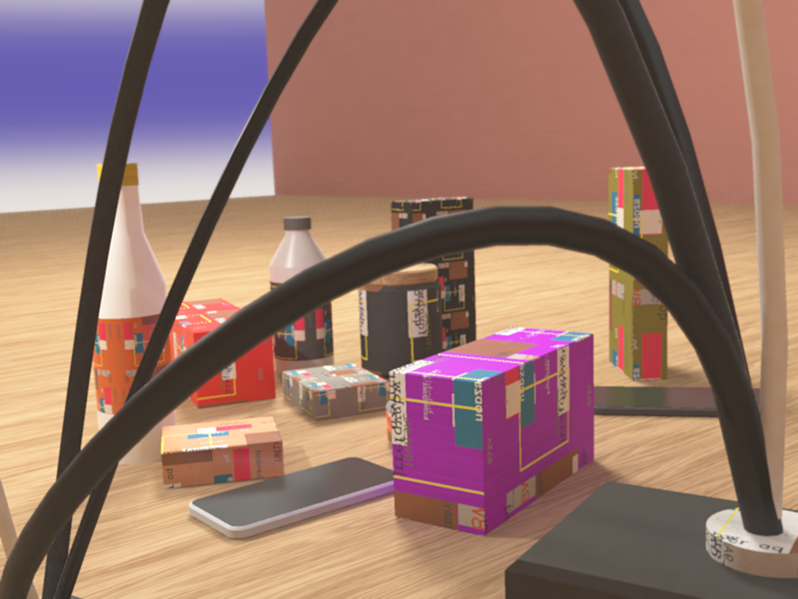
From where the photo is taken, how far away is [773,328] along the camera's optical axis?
0.608 ft

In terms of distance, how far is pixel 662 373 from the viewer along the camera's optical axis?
953 mm

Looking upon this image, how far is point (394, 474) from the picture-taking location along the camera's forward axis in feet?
2.017

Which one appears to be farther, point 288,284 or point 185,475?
point 185,475

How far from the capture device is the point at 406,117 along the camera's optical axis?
16.333 ft

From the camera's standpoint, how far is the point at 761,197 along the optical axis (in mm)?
181

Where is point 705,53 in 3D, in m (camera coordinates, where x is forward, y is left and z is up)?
(3.629, -1.157, 0.928)

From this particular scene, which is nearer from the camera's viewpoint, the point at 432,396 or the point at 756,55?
the point at 756,55

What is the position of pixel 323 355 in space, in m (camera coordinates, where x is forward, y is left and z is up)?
(1.040, 0.082, -0.060)

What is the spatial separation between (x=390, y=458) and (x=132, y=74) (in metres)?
0.488

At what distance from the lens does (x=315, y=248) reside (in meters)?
1.035

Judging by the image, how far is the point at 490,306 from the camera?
4.710 feet

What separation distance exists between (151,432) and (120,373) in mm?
53

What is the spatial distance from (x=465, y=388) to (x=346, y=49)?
16.199 ft

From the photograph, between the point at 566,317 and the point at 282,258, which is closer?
the point at 282,258

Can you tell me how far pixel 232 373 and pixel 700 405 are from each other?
16.82 inches

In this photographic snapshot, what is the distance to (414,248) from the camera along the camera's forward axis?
0.168 m
